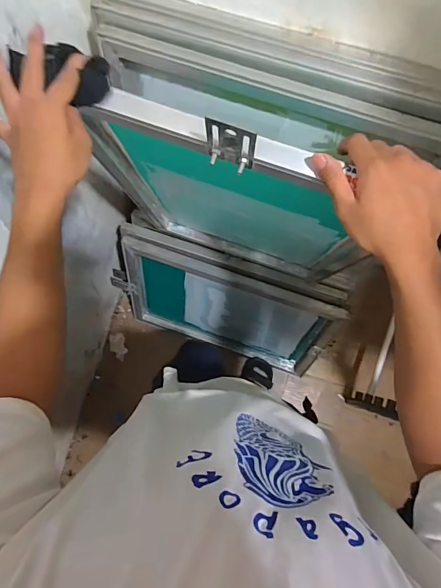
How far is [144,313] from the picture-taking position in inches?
55.52

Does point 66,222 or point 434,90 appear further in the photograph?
point 66,222

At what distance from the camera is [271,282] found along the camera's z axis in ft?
3.56

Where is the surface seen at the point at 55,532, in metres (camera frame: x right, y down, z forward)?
(-0.102, 0.147, 0.232)

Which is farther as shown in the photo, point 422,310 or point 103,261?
point 103,261

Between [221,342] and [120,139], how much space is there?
929 millimetres

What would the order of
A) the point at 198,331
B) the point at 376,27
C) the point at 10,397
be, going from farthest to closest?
the point at 198,331
the point at 376,27
the point at 10,397

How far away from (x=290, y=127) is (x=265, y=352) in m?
0.86

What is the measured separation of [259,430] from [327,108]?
1.862 feet

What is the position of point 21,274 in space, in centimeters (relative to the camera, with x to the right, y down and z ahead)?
(-19.8, -1.9, 37.6)

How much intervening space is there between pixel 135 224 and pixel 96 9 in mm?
524

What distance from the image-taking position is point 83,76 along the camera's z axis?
1.302ft

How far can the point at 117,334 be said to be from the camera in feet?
4.83

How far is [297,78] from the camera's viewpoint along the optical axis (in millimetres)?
675

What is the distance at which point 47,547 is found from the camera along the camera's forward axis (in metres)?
0.22

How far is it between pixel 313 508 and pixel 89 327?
1.14m

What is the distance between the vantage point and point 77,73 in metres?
0.39

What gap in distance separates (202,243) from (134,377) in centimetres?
72.6

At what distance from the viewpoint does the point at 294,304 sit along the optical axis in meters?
1.10

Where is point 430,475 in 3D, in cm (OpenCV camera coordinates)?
(20.0, 17.3, 35.9)

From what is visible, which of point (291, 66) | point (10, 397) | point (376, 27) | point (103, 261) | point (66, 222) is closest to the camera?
point (10, 397)

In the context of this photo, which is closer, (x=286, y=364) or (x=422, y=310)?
(x=422, y=310)

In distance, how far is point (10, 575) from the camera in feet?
0.65
